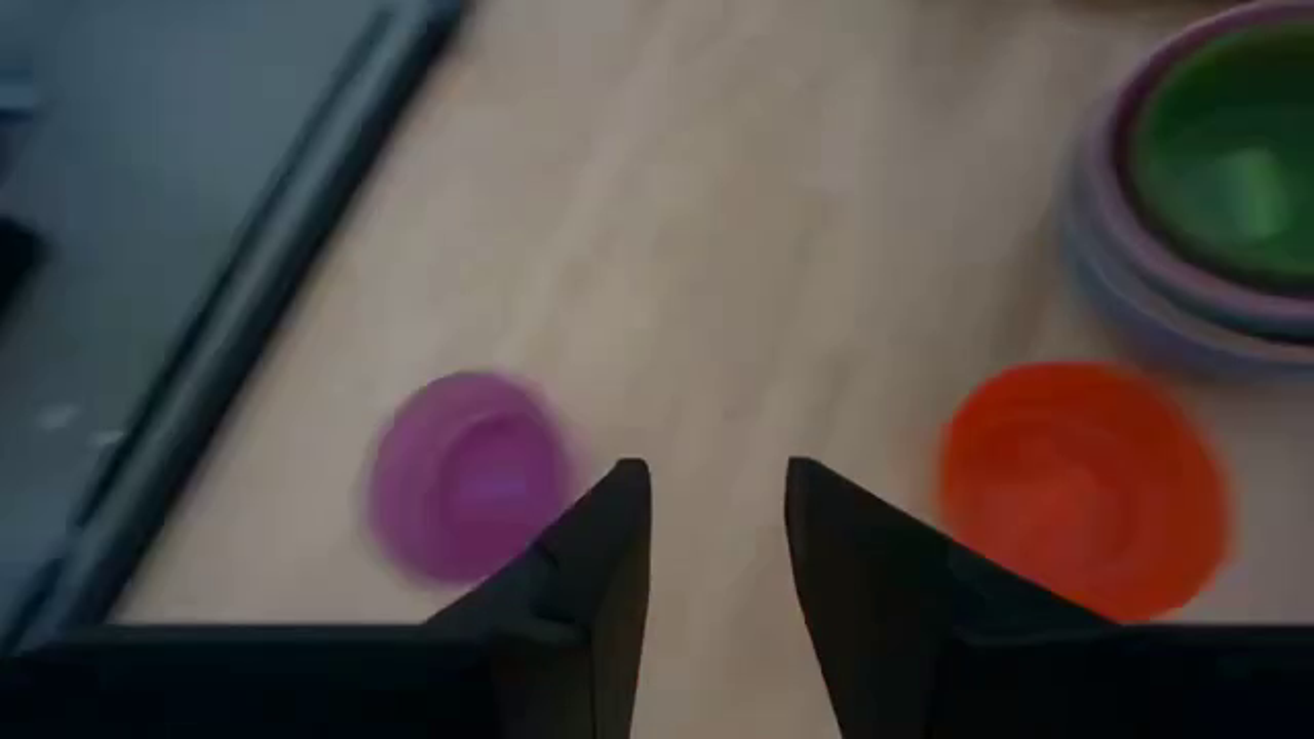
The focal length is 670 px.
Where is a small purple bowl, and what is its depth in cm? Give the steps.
Pixel: (471, 473)
Edge pixels: (385, 554), (539, 400)
Span in the image = sqrt((539 - 385)**2 + (554 - 400)**2) = 218 px
Real span ~ 12.1 cm
Depth = focal length * real span / span in the image = 670 * 12.1 / 218 = 37.2 cm
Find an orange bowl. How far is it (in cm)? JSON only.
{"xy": [1085, 483], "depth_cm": 33.0}
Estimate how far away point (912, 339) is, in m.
0.375
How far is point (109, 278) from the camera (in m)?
1.582
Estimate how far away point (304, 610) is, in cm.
39.9
